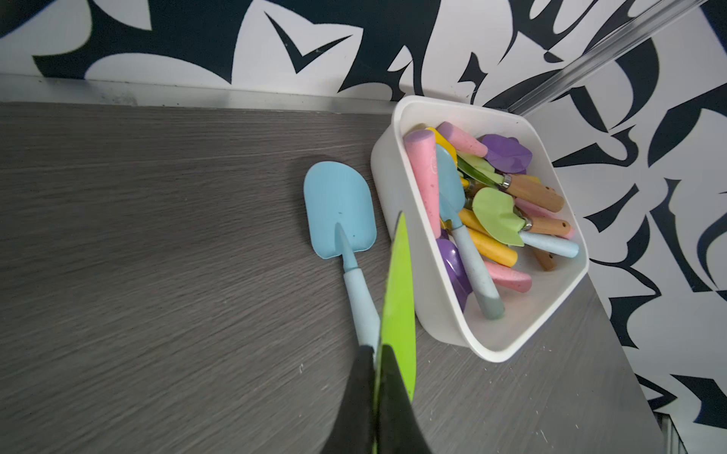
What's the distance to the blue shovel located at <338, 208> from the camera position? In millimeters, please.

239 mm.

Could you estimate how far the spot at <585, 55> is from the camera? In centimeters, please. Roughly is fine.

53 cm.

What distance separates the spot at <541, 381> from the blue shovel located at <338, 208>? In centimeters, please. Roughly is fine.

37 cm.

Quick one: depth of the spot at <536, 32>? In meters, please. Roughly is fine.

0.40 m.

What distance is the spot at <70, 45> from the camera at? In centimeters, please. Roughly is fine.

17 cm.

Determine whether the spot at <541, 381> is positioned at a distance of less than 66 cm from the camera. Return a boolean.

True

